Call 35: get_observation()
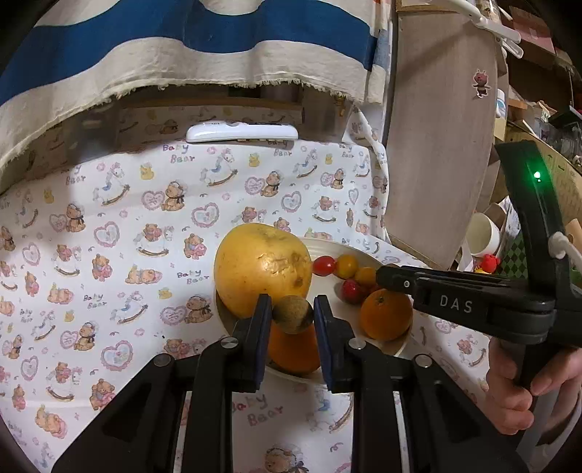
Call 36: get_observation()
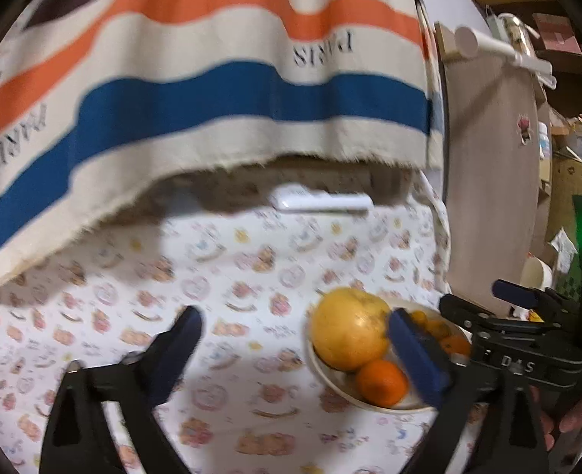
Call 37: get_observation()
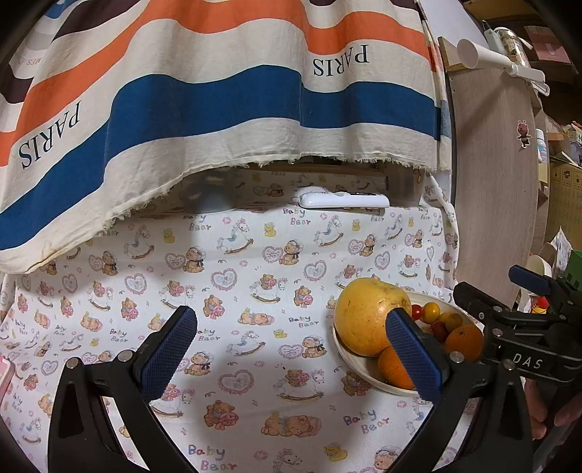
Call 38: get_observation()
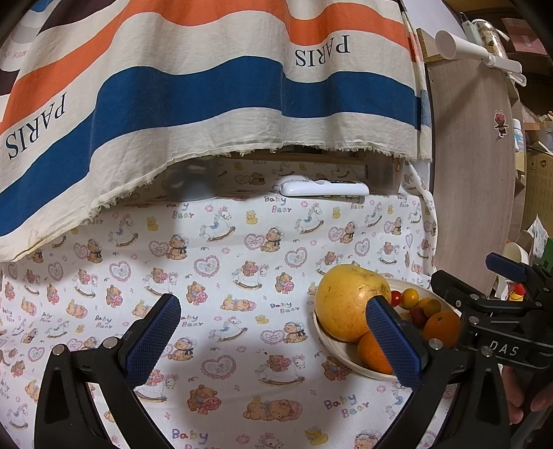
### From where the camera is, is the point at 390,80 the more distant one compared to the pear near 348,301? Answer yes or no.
Yes.

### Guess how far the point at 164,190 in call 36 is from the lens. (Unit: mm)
254 mm.

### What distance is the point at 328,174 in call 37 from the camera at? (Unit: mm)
436 mm.

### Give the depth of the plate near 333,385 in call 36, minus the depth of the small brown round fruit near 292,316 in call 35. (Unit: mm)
57 mm.

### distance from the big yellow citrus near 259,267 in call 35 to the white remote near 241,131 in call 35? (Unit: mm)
169 mm.

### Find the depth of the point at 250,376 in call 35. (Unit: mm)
64 mm.

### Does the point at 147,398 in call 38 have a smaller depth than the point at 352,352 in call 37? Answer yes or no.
Yes.

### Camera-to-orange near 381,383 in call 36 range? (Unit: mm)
152 mm.

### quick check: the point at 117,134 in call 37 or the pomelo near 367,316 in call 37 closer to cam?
The point at 117,134 in call 37.

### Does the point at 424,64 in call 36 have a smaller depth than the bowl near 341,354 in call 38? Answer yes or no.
No.

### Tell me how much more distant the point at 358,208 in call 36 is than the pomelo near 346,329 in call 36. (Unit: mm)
131 mm.

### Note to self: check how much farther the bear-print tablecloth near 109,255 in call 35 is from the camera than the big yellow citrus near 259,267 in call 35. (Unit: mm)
51 mm.

